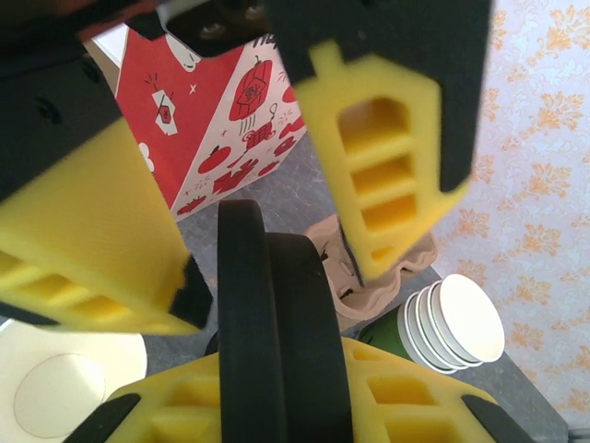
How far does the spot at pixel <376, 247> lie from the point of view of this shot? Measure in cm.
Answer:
7.9 cm
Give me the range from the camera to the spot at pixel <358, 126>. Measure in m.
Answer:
0.063 m
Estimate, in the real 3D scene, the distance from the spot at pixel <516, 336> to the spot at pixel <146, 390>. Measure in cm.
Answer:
71.6 cm
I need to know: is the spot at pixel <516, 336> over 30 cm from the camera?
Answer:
Yes
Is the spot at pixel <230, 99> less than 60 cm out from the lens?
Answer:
Yes
